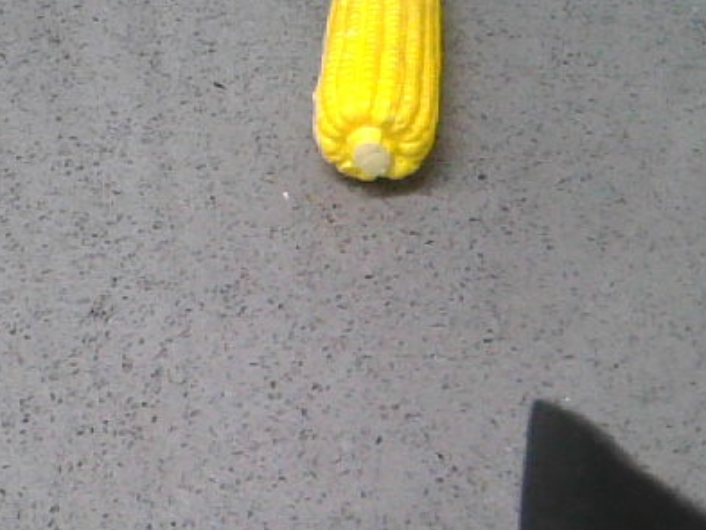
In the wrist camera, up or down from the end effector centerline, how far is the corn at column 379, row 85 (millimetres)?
up by 15
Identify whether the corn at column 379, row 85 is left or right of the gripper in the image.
right
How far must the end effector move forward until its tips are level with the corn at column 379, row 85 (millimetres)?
246
